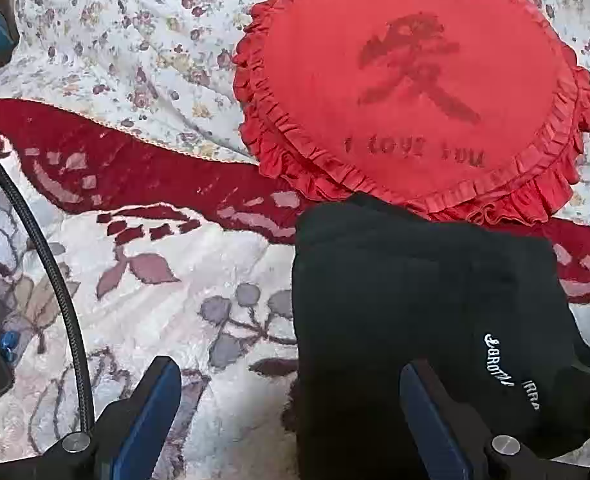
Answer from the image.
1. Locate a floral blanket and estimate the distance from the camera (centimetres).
(192,301), 28 cm
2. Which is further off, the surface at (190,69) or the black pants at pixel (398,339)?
surface at (190,69)
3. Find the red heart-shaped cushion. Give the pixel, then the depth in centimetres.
(417,82), 35 cm
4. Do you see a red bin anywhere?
no
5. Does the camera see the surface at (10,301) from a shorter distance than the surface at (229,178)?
yes
